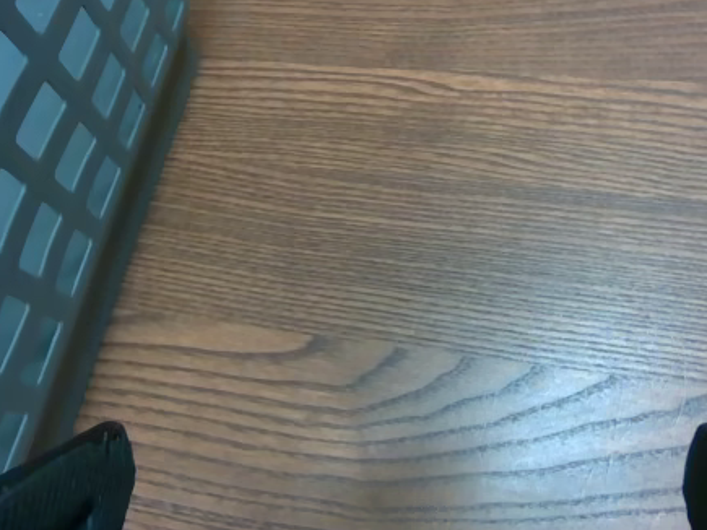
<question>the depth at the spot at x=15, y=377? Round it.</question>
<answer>19 centimetres</answer>
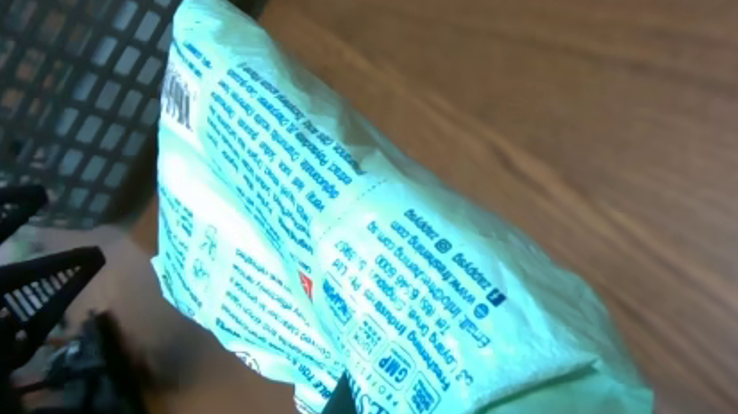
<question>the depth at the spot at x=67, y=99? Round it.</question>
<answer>51 centimetres</answer>
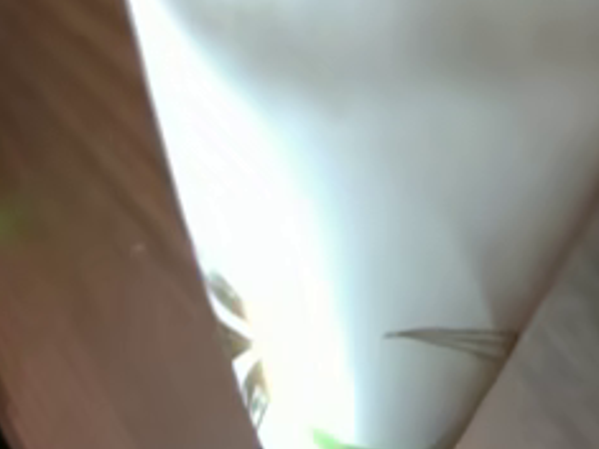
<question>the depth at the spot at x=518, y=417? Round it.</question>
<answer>18 centimetres</answer>
